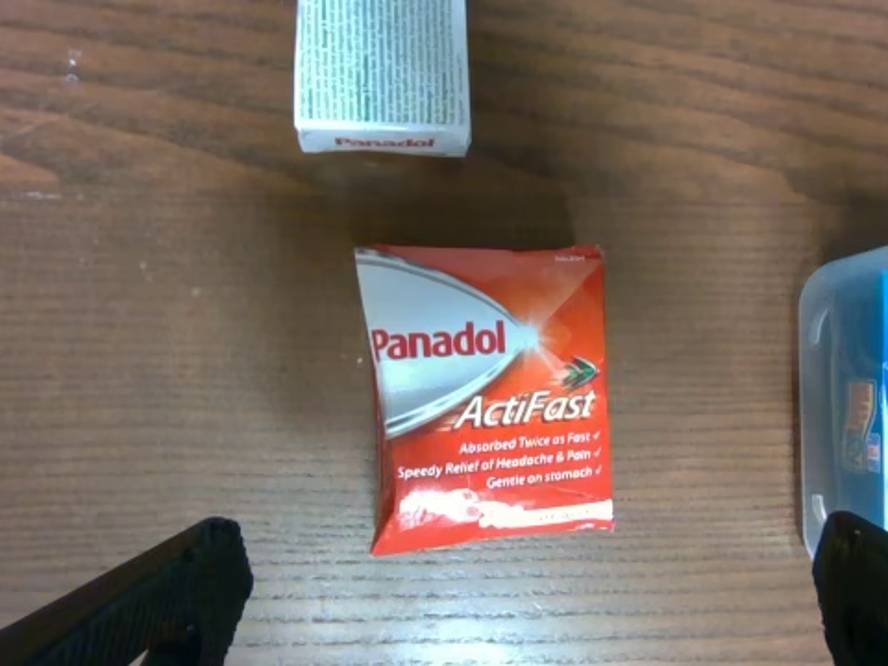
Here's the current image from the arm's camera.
Along the gripper's forward direction, how far do the fingertips have left to the red packet seen at x=481, y=315? Answer in mm. Answer in JSON.
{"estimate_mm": 77}
